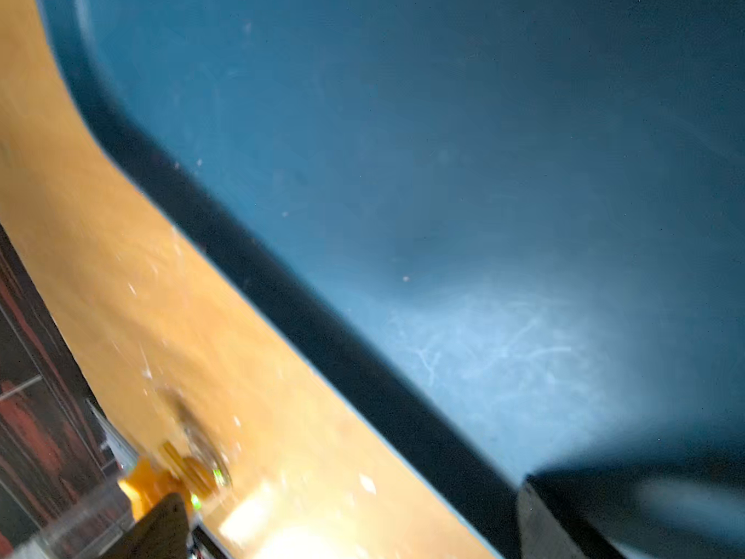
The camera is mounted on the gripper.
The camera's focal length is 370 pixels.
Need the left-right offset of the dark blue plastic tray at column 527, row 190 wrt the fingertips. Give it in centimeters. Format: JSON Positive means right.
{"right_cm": 3.0}
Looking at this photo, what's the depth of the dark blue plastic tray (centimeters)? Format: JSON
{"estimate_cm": 6.4}
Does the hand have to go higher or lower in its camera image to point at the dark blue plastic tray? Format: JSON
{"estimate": "up"}
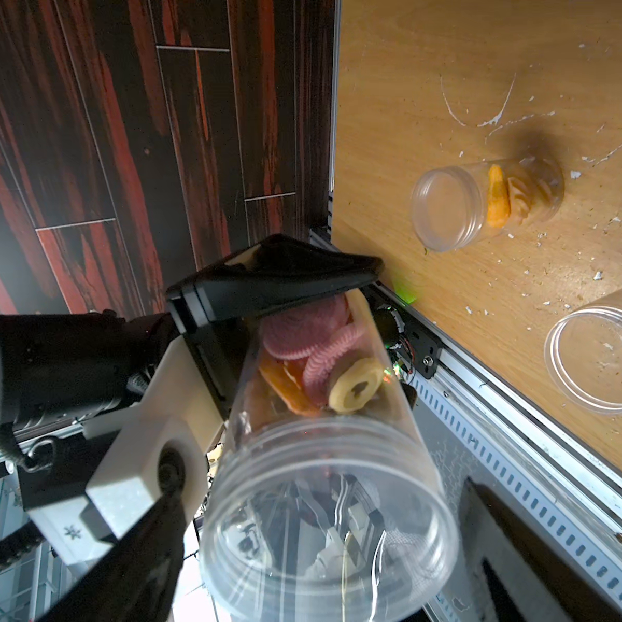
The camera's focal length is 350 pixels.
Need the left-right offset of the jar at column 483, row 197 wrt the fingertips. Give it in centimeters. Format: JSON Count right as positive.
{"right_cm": 12.9}
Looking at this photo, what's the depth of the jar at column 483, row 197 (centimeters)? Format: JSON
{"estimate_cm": 27.8}
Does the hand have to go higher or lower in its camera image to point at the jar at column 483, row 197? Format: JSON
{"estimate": "up"}
